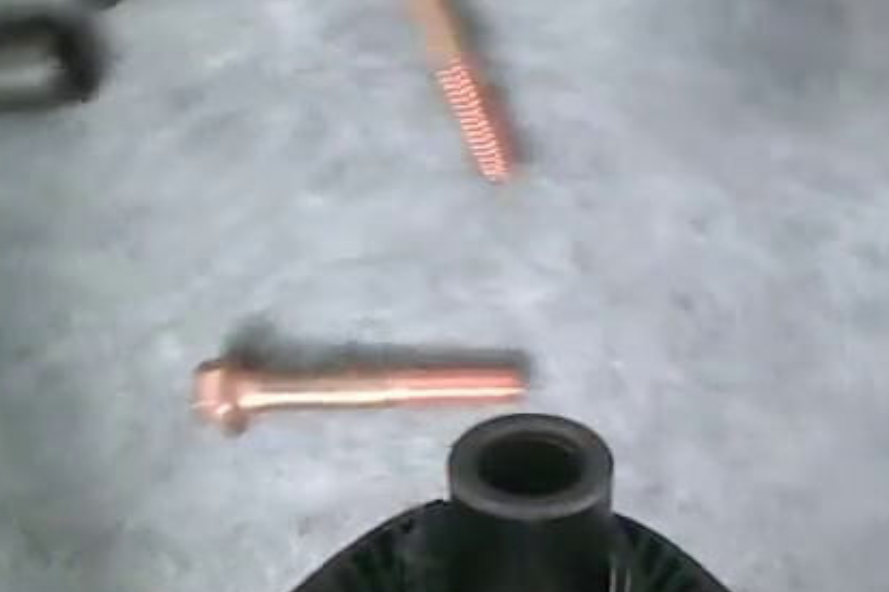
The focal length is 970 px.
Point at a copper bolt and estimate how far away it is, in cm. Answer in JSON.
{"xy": [360, 386], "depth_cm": 22.7}
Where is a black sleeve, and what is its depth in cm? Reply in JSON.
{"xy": [526, 476], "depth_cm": 11.0}
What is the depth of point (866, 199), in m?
0.216
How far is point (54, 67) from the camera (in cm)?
19.7
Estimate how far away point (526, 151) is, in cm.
21.5
